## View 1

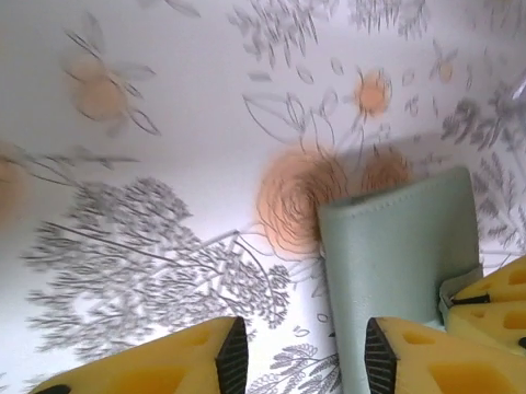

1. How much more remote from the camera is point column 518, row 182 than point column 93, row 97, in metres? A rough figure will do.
0.10 metres
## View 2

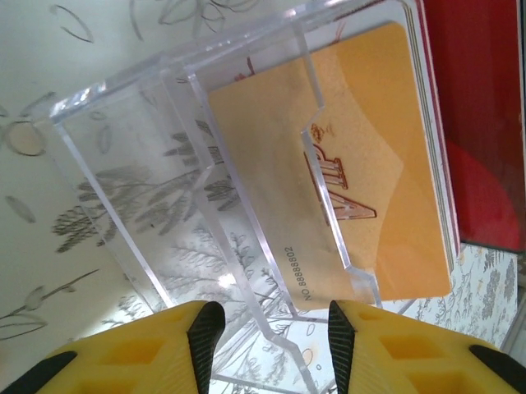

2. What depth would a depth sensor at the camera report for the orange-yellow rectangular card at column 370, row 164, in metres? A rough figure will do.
0.09 metres
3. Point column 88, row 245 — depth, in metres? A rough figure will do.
0.09 metres
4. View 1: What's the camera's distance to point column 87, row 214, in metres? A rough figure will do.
0.13 metres
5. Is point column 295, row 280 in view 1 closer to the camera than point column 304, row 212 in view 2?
No
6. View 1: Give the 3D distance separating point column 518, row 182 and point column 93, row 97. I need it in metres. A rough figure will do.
0.22 metres
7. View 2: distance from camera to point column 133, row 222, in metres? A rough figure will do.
0.10 metres
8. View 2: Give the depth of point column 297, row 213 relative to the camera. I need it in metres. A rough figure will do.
0.10 metres
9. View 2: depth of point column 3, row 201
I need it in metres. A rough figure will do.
0.08 metres
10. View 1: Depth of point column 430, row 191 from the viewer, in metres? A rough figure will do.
0.16 metres
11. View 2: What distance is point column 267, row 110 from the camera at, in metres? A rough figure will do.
0.09 metres
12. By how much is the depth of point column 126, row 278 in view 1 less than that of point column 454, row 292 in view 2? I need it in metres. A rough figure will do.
0.17 metres
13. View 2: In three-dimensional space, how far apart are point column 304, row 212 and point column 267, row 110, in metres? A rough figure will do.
0.03 metres
